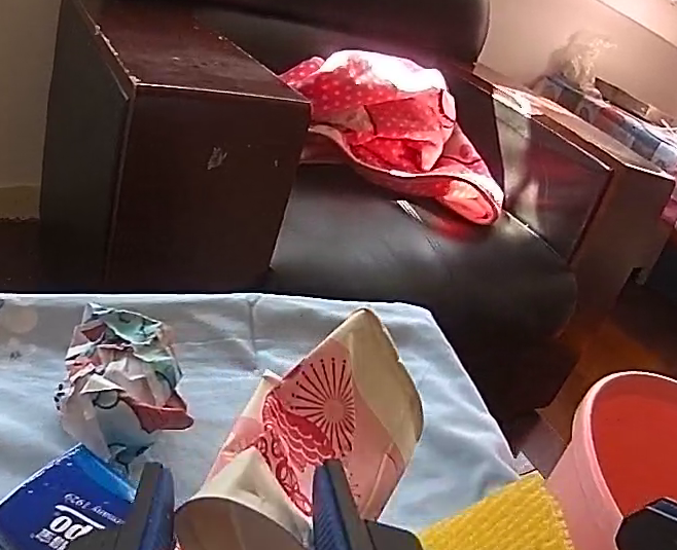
In camera coordinates, point (61, 76) has a depth of 98.5 centimetres.
Taking depth into account, point (79, 86) and point (512, 268) are 66.5 centimetres apart.
The estimated distance from point (610, 67) to point (61, 76) is 173.2 centimetres.
The distance of point (166, 94) from point (199, 393) is about 32.3 centimetres.
From the camera's viewpoint, the closer of point (199, 393) and point (610, 67) is point (199, 393).
Seen from the camera, of point (166, 94) and point (512, 268) the further one is point (512, 268).
